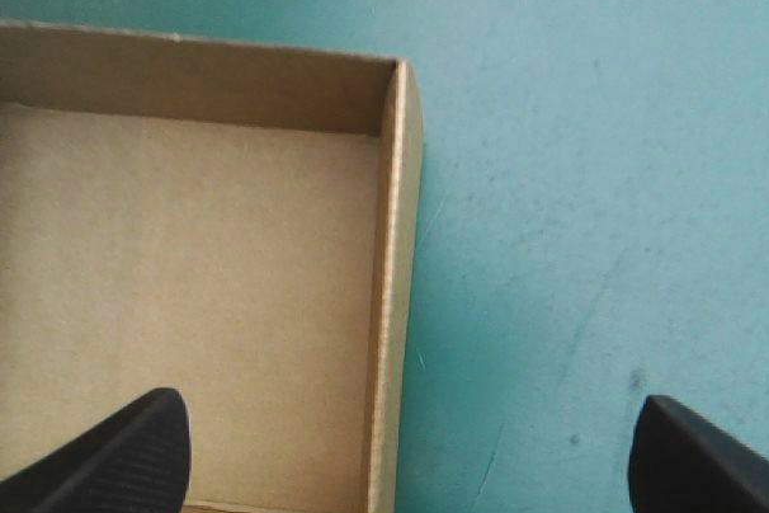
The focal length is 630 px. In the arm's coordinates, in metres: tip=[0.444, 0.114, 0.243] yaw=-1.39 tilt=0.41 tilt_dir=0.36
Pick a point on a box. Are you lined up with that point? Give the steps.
Box: at (210, 198)
Going straight down, the gripper lands at: (432, 357)
Offset right in the image: about -0.103 m
Offset up in the image: about 0.070 m
Image right, in the arm's axes = (cos(yaw), sin(yaw)) = (cos(-1.39), sin(-1.39)) = (0.180, -0.984)
Image up, in the arm's axes = (-sin(yaw), cos(yaw)) = (0.984, 0.180)
Move = offset right * image right + offset up * image up = -0.103 * (0.180, -0.984) + 0.070 * (0.984, 0.180) = (0.050, 0.114) m
New position = tip + move = (0.444, 0.114) + (0.050, 0.114) = (0.494, 0.228) m
Distance to move = sqrt(0.050^2 + 0.114^2) = 0.124 m
Lined up (within 0.02 m)? 0.124 >= 0.02, so no
